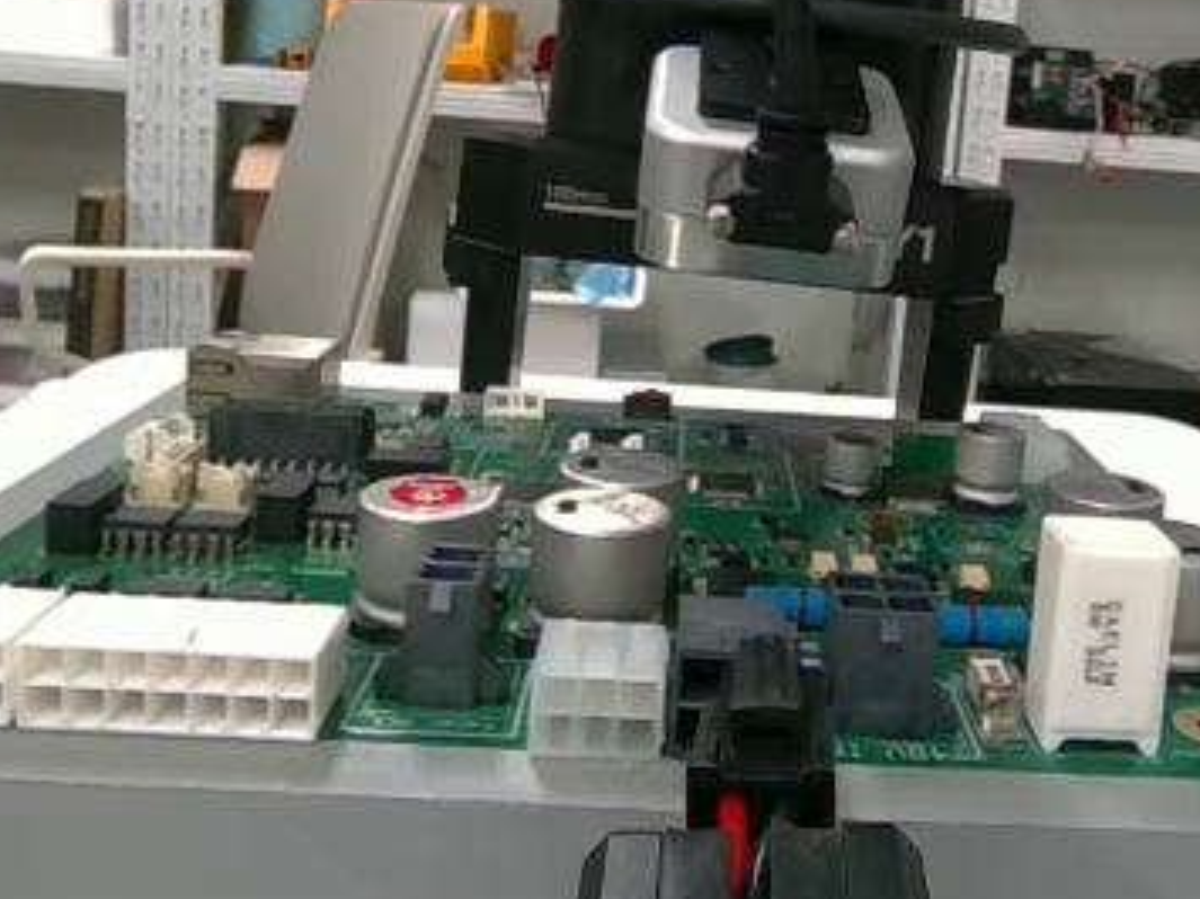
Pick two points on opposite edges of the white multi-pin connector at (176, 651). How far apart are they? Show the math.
Real span ≈ 1.6 cm
Edge pixels: (173, 735), (179, 600)
Apparent span = √((179 - 173)² + (735 - 600)²) = 135 px
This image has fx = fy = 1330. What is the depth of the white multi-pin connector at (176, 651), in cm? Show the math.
Distance from the camera = focal length × real span / apparent span = 1330 × 1.6 / 135 = 15.8 cm
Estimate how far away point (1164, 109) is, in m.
2.94
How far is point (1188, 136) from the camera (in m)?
2.74
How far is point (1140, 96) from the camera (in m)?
3.01
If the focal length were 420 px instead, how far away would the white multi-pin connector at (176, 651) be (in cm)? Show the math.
Distance from the camera = focal length × real span / apparent span = 420 × 1.6 / 135 = 5.0 cm
